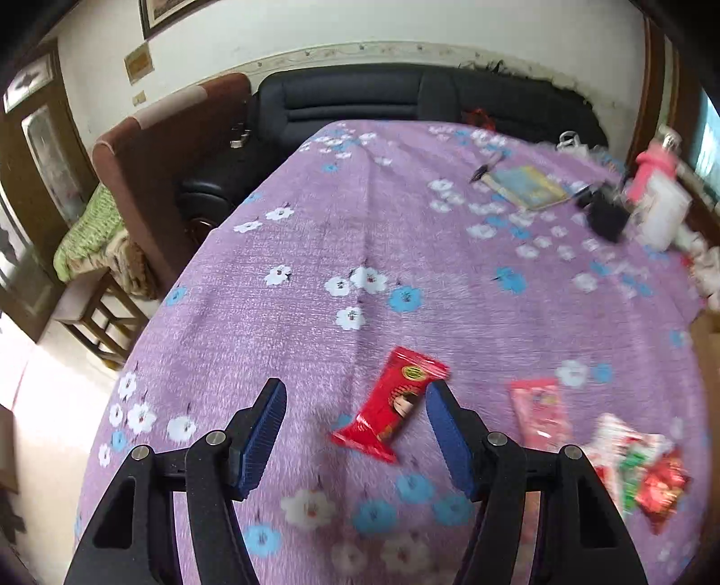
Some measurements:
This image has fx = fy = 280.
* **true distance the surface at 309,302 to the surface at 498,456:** 15.2 centimeters
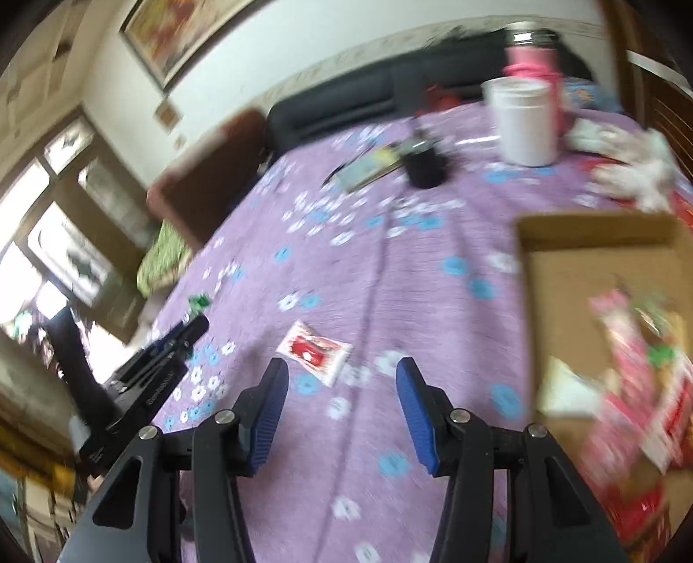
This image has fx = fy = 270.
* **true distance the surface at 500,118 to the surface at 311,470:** 40.7 centimeters
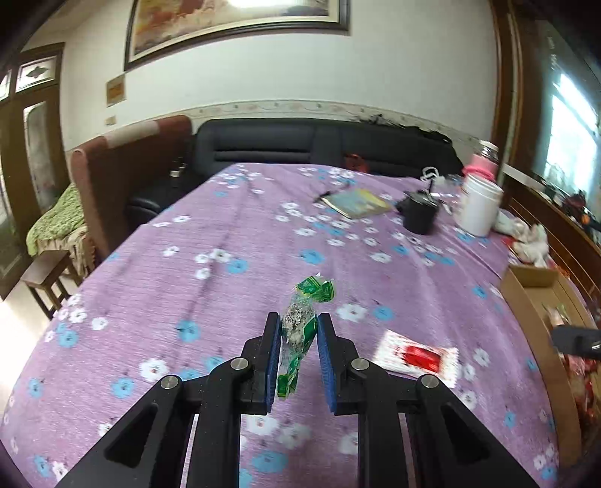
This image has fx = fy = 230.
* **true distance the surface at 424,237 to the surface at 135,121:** 229.0 centimeters
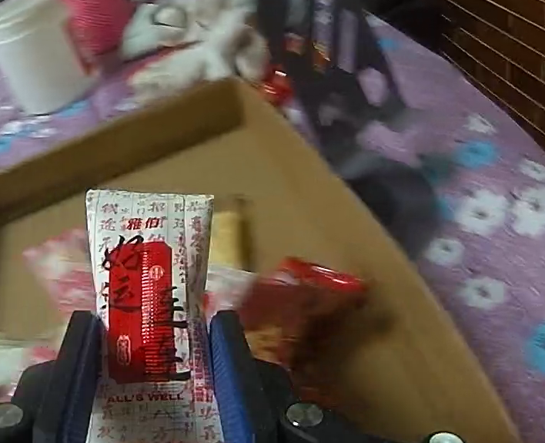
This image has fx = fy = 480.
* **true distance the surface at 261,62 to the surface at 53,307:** 23.2 centimeters
